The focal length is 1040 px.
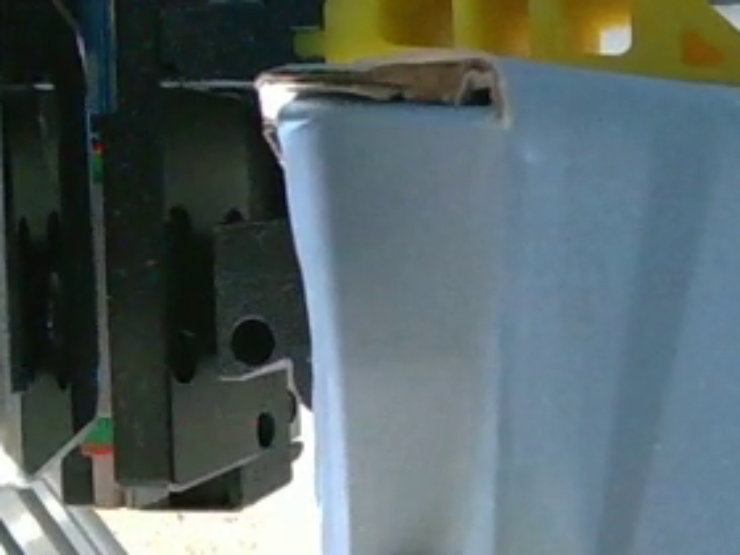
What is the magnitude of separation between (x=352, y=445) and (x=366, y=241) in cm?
1.8

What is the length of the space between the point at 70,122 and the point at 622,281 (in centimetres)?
5.7

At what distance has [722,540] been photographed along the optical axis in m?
0.107

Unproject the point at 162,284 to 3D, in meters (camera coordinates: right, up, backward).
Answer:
(-0.026, -0.001, -0.134)

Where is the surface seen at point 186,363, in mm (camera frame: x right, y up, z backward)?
(-24, -11, -139)

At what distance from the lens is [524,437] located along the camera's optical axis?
0.288 ft

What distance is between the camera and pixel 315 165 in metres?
0.088

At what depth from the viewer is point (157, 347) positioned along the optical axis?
13.4cm

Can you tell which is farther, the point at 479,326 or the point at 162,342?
the point at 162,342

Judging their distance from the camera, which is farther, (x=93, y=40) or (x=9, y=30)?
(x=93, y=40)

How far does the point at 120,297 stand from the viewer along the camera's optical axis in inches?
5.31

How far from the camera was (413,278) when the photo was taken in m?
0.087

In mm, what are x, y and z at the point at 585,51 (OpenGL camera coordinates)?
(29, 30, -135)

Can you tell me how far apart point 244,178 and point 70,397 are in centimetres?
5.6

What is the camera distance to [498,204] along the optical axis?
0.085 m

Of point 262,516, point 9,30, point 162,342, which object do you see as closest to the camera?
point 9,30

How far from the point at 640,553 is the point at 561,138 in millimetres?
41

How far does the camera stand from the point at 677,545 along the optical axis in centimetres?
10.2

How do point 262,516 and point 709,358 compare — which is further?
point 262,516

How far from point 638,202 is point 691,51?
48 millimetres

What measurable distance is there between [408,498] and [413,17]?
0.223ft

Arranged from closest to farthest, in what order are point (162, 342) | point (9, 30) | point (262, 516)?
point (9, 30) < point (162, 342) < point (262, 516)

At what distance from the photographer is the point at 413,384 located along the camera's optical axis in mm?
88
